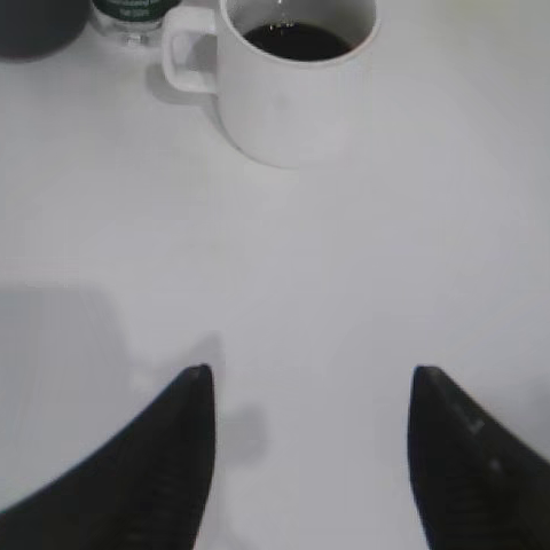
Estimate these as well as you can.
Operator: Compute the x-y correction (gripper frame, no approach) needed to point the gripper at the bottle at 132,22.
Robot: Aligning the claw with the bottle at 132,22 in the gripper's frame takes 10.7 cm to the left and 8.1 cm up.
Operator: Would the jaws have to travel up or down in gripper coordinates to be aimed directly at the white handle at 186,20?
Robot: For pointing at the white handle at 186,20, the required vertical shift in gripper coordinates is up.
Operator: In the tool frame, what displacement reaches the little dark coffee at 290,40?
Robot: The gripper should go 0.9 cm to the left, 7.1 cm up and 26.1 cm forward.
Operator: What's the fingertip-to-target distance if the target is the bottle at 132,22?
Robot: Looks like 30.7 cm.
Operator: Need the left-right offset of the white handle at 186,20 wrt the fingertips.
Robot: Close to 6.2 cm to the left.
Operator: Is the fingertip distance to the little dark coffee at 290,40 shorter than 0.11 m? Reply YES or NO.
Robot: NO
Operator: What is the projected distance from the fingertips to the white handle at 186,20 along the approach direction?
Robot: Estimated 21.4 cm.
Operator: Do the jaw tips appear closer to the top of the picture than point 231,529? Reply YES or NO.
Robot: YES.
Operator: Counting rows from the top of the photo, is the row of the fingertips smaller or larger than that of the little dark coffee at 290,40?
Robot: The row number is larger for the fingertips.
